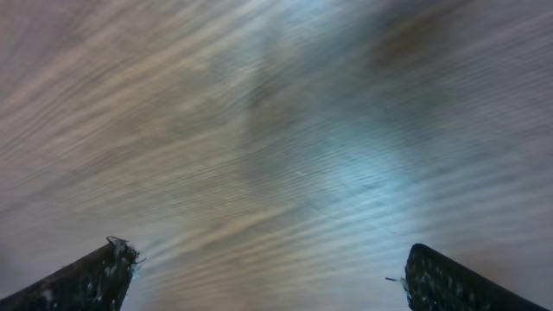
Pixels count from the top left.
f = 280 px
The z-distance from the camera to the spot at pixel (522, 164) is 0.145 m.
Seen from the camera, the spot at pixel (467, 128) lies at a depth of 0.144 m.
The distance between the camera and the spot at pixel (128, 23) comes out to 0.163 m.
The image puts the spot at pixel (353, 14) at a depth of 0.131 m.
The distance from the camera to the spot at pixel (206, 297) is 0.294 m.
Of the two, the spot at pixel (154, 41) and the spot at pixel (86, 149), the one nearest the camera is the spot at pixel (154, 41).
